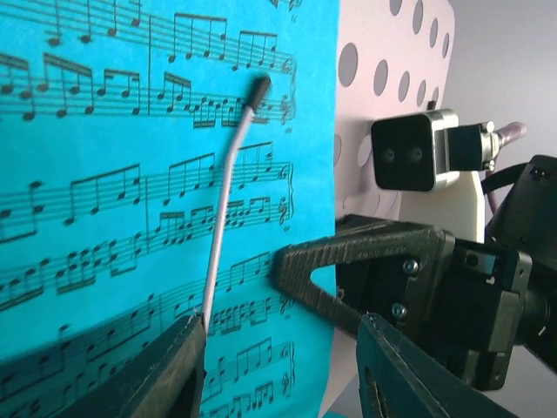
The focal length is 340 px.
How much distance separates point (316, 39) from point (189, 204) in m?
0.078

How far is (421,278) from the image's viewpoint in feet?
0.515

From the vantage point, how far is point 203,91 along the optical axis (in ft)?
0.329

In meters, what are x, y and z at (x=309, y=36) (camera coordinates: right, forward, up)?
(0.012, 0.125, 0.065)

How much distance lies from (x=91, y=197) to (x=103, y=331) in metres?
0.039

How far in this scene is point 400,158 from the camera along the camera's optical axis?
0.611ft

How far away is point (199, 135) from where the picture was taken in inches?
4.05

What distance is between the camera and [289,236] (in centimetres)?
13.8

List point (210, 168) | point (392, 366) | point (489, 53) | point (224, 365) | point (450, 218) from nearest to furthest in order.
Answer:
1. point (392, 366)
2. point (210, 168)
3. point (224, 365)
4. point (450, 218)
5. point (489, 53)

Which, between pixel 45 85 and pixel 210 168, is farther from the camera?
pixel 210 168

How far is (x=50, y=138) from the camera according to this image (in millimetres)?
75

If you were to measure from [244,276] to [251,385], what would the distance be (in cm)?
5.0

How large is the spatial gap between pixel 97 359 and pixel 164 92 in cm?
7.8

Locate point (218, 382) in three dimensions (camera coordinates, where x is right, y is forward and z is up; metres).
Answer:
(-0.023, 0.132, -0.066)

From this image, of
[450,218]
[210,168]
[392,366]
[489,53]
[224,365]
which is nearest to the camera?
[392,366]

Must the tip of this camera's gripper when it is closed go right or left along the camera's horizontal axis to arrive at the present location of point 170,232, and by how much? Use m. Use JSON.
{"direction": "left", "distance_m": 0.033}

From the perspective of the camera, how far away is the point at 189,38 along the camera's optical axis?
3.68 inches

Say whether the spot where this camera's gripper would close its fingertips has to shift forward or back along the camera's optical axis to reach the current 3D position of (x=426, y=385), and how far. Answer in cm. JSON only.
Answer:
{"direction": "back", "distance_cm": 3.8}

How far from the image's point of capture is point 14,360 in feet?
0.267

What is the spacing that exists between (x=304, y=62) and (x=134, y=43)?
0.064 m

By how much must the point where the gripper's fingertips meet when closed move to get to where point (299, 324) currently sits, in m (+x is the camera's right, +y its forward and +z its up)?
(0.009, 0.057, -0.016)

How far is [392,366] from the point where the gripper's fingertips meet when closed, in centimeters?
3.7

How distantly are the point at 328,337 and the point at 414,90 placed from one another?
0.189 metres

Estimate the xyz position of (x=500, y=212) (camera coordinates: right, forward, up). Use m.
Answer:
(0.144, 0.217, 0.000)

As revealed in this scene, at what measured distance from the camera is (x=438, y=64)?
27.6cm

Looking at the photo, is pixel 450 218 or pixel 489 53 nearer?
pixel 450 218

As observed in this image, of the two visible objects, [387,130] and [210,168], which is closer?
[210,168]
